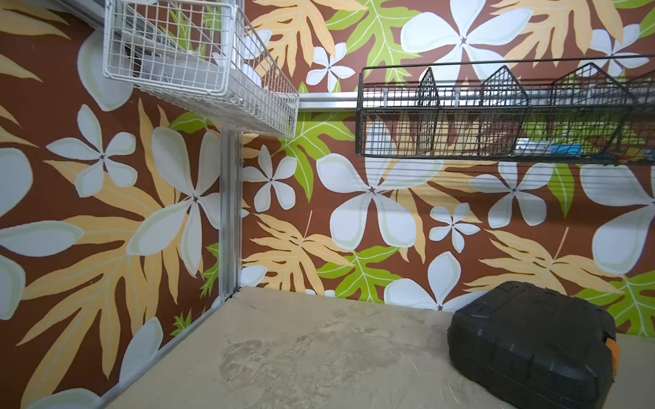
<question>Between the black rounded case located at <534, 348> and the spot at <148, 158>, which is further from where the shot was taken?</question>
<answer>The spot at <148, 158>.</answer>
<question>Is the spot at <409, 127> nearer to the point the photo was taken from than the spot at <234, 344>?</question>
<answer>No.</answer>
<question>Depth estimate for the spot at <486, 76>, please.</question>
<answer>0.449 meters.</answer>
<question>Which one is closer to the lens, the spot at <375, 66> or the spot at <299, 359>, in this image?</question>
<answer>The spot at <299, 359>.</answer>
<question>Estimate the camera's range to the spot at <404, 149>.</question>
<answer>0.483 meters.</answer>
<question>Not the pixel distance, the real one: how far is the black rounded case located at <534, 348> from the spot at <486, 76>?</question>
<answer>0.424 meters.</answer>
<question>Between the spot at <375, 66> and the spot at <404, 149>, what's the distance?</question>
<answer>0.158 meters.</answer>
